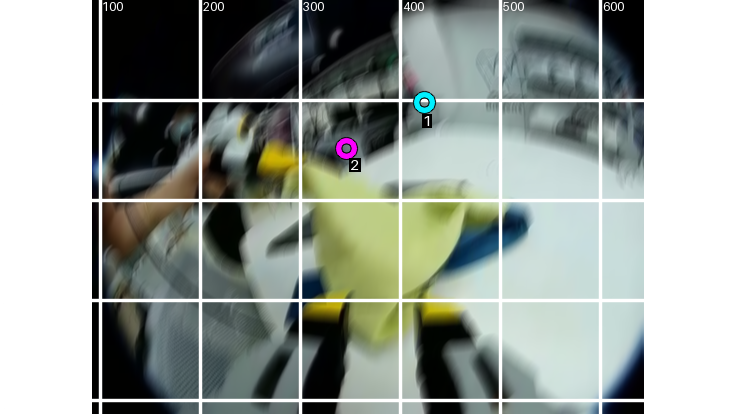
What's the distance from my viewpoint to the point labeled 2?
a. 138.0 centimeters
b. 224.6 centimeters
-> b
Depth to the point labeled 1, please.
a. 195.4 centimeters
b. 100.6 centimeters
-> a
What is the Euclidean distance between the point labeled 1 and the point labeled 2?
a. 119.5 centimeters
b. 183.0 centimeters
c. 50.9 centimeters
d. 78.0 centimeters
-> a
